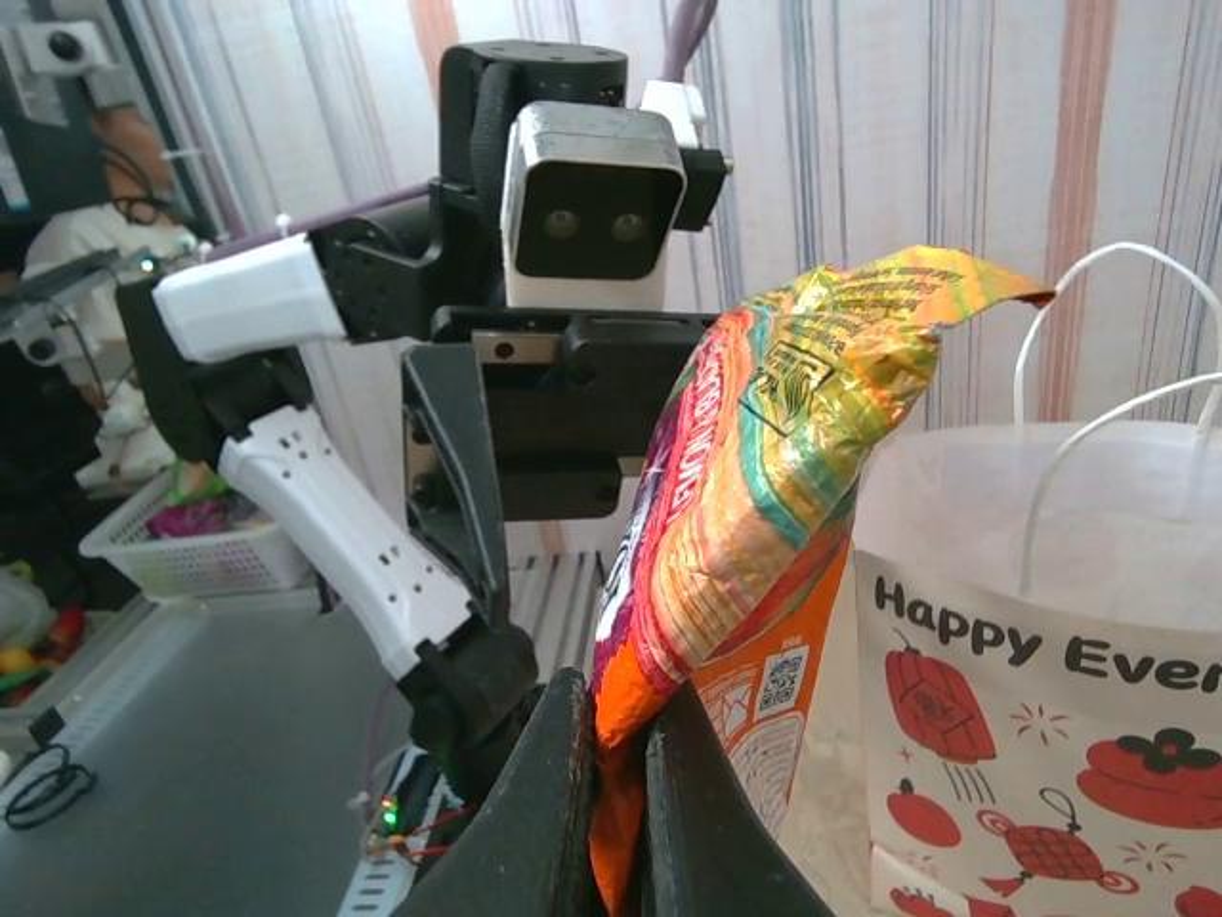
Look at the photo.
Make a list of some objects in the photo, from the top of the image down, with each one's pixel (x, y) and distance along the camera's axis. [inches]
1. striped curtain: [1032, 136]; 24.7 in
2. white plastic basket: [262, 558]; 33.1 in
3. white gift bag: [1041, 621]; 11.0 in

